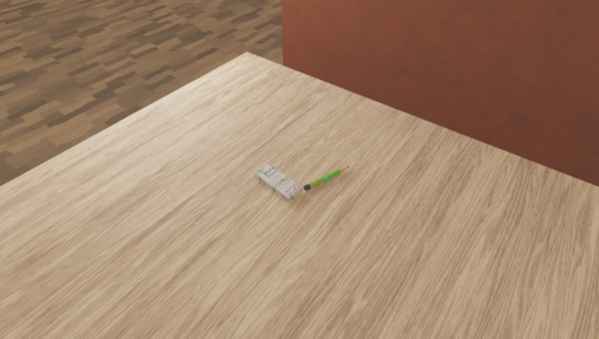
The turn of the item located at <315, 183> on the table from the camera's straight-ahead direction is 57°.
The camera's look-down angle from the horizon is 45°.
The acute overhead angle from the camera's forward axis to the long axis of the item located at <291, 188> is 47°.
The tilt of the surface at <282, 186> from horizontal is 0°.
